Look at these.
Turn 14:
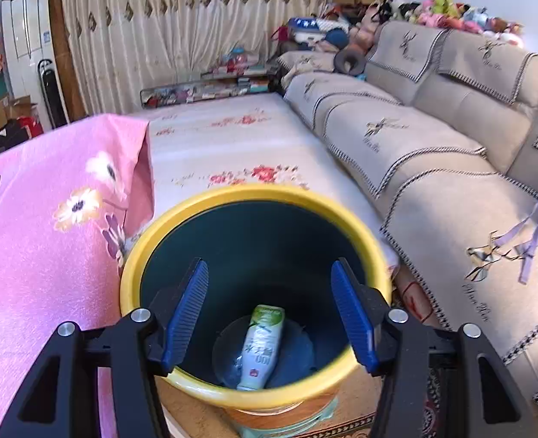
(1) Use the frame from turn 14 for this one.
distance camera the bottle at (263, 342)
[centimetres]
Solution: 34.1
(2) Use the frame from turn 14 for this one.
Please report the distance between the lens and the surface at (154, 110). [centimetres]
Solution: 205.3
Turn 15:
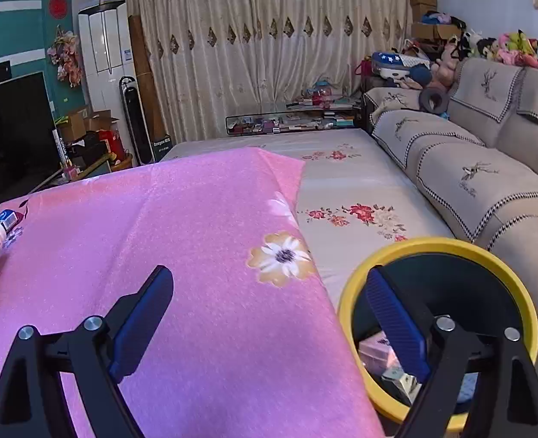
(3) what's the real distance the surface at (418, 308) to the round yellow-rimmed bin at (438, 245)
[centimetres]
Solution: 25.3
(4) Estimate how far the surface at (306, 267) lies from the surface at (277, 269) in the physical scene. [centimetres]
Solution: 2.5
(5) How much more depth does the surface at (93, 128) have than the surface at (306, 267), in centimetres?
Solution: 156.9
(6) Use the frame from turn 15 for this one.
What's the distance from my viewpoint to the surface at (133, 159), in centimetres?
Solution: 226.4
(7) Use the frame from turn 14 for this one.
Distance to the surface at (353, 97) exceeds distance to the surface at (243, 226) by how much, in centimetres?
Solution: 89.4
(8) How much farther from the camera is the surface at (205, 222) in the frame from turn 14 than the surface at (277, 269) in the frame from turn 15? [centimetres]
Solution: 6.7
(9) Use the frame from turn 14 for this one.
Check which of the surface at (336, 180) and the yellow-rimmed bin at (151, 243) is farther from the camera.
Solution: surface at (336, 180)
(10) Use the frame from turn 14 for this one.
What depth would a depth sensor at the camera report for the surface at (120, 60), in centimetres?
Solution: 200.5
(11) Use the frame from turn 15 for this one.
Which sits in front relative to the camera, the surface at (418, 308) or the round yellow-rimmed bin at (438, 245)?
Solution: surface at (418, 308)
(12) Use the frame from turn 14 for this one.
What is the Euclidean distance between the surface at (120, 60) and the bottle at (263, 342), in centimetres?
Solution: 282.9
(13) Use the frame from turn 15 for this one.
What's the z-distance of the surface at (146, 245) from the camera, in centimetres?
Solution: 26.7
